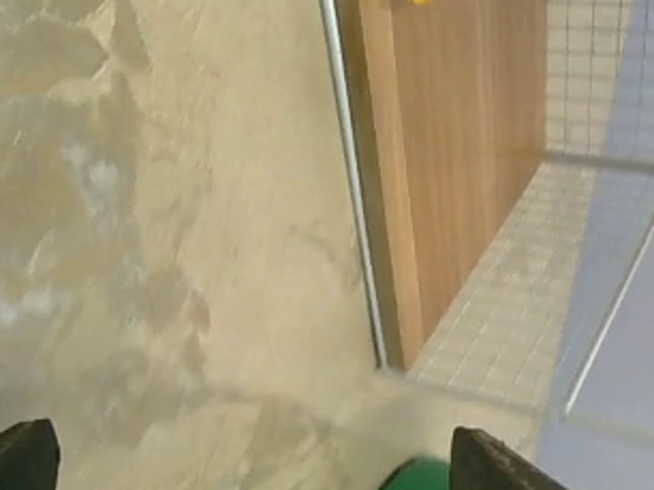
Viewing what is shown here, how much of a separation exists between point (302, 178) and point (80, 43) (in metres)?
0.106

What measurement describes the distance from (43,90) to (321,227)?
13.4cm

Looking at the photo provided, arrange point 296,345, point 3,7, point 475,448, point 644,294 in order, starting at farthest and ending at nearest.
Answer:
point 644,294 > point 296,345 > point 3,7 > point 475,448

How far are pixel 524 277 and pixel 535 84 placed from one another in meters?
0.135

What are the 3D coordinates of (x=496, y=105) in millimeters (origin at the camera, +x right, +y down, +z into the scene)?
(79, -64, 396)

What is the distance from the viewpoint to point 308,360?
1.005 feet

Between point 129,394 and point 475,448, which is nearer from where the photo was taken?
point 475,448

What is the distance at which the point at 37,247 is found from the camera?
18.5 cm

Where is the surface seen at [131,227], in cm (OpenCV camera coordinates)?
(-5.0, -0.4, 21.1)

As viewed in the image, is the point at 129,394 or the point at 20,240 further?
the point at 129,394

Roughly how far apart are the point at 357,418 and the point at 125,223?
6.95 inches

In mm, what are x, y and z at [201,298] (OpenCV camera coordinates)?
(-37, 16, 242)

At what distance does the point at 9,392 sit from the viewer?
0.184 metres

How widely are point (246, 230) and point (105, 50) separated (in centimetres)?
7.9

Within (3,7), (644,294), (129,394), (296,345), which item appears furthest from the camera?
(644,294)

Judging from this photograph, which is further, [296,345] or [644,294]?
[644,294]

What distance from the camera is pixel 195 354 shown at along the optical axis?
244mm

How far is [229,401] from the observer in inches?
10.39

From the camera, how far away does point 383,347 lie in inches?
13.89

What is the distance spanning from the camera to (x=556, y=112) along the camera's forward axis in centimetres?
47.3

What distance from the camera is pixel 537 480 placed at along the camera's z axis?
0.112 m

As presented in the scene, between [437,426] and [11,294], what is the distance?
303mm

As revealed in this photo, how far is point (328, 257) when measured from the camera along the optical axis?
30.4cm
